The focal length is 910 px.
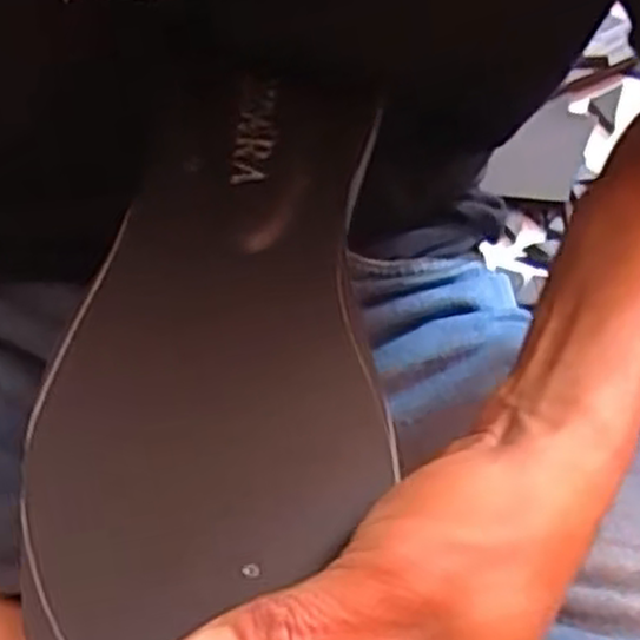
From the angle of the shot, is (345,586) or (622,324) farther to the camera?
(622,324)

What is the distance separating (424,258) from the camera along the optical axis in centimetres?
45.8

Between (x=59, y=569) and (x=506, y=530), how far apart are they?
0.371 ft

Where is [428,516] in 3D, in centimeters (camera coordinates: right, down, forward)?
(2.8, 5.0, 22.8)

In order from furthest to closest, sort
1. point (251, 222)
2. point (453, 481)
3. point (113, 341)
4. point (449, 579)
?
point (251, 222) > point (113, 341) > point (453, 481) > point (449, 579)

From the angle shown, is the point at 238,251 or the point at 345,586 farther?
the point at 238,251

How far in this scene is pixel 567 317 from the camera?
0.289m

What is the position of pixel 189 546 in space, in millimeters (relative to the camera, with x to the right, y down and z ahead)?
(-35, 60, 240)

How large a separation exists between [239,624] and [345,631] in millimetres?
26

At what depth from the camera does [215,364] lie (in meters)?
0.268

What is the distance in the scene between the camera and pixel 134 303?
0.275 metres

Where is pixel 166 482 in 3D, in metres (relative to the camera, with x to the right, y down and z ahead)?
(-0.042, 0.044, 0.248)

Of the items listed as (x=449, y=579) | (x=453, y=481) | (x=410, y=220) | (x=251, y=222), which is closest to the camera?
(x=449, y=579)

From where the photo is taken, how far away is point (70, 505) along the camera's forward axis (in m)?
0.240

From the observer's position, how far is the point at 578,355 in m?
0.271

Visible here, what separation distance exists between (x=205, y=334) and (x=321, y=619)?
9.5cm

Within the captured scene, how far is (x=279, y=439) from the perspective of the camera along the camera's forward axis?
25.8 cm

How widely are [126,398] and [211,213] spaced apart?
0.073 m

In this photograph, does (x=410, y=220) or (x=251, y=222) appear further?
(x=410, y=220)

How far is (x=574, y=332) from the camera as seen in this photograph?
0.281 m

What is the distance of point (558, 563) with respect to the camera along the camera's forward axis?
23.3 cm

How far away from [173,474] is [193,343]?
41mm

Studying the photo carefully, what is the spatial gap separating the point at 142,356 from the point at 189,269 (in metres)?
0.034
